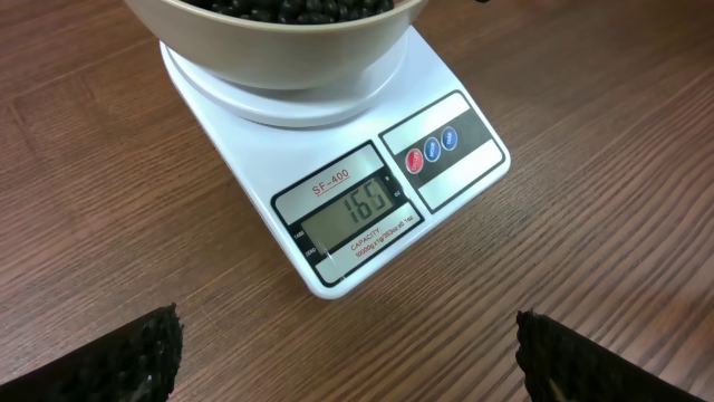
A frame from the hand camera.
Question: Straight-line distance, the spot at [312, 84] to the scale near [257, 156]?
Answer: Approximately 5.1 centimeters.

Question: Straight-line distance, the spot at [614, 328] to the bowl near [279, 56]?
Answer: Approximately 25.4 centimeters.

Question: Straight-line distance, the spot at [59, 254] to the spot at [281, 47]?
Answer: Approximately 15.6 centimeters.

Question: Straight-line distance, the spot at [551, 357] to the spot at [131, 84]?
Answer: Approximately 25.0 centimeters.

Question: Of the bowl near [279, 56] and the scale near [257, 156], which lies nearer to the camera?
Answer: The nearer one is the bowl.

Question: Tell me which of the spot at [547, 74] and the spot at [59, 254] sits nearer to the lens.
Answer: Pretty sure it's the spot at [59, 254].

Question: Is the spot at [551, 357] out past 4 centimeters from the camera?
Answer: Yes.

